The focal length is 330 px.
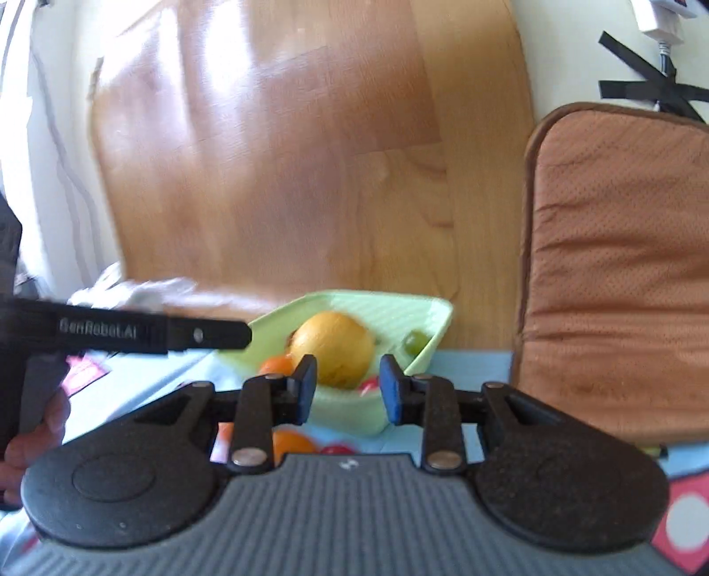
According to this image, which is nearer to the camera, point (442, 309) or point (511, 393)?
point (511, 393)

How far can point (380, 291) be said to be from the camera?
1.236 feet

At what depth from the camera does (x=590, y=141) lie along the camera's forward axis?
206 millimetres

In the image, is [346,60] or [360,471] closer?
[360,471]

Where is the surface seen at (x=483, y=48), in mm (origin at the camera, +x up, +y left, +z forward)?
(197, -115, 207)

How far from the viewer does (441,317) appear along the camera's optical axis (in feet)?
0.972

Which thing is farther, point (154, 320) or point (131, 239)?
point (131, 239)

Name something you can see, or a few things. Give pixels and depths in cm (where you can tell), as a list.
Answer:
- plastic bag [132,288]: 43.3 cm
- yellow citrus [335,348]: 24.3 cm
- green fruit [415,341]: 29.9 cm
- red tomato [368,384]

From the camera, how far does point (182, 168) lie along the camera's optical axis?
427mm

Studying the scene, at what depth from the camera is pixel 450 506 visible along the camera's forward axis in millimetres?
40

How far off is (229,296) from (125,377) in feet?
0.662

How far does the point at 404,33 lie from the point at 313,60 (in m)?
0.097

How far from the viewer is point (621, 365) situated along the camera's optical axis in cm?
20.2

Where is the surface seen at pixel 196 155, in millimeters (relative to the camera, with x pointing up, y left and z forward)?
(180, 210, 404)

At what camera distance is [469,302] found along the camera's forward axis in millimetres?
332

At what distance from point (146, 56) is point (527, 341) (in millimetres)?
668

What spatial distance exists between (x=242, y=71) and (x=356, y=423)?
383 mm

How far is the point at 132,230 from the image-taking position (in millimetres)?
555
